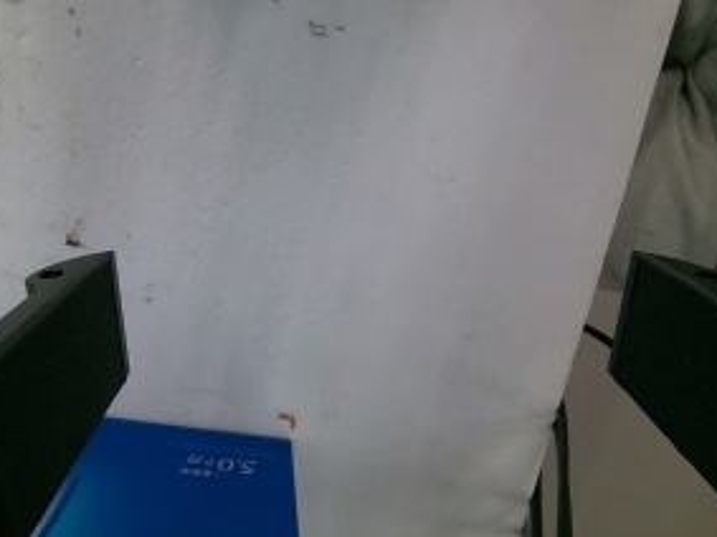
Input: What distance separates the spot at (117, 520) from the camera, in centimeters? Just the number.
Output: 20.1
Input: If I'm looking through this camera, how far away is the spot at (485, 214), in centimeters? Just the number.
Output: 27.2
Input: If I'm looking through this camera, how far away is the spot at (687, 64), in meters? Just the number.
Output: 0.441
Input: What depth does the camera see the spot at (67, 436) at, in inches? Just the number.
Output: 2.9
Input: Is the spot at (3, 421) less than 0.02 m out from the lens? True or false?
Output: false
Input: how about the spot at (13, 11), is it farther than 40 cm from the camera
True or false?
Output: false
